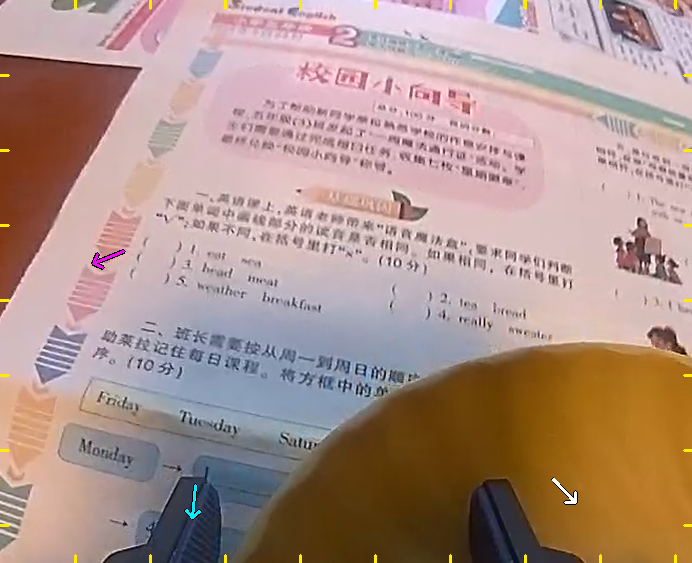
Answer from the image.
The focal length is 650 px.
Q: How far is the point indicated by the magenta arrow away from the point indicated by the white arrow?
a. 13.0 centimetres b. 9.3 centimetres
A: a
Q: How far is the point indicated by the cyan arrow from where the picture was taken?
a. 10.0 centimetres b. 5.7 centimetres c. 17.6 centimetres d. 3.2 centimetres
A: a
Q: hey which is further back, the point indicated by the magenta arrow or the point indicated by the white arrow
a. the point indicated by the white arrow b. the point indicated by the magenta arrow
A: b
